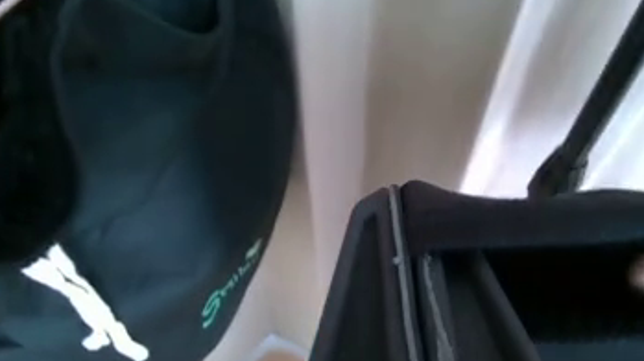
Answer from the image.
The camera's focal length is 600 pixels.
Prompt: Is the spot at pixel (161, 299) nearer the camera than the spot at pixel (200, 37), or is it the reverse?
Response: spot at pixel (200, 37)

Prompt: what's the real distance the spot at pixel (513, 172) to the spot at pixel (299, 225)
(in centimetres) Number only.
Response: 27.3

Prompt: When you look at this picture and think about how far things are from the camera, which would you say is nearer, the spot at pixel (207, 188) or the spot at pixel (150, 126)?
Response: spot at pixel (150, 126)

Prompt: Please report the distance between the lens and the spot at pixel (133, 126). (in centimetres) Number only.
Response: 33.6

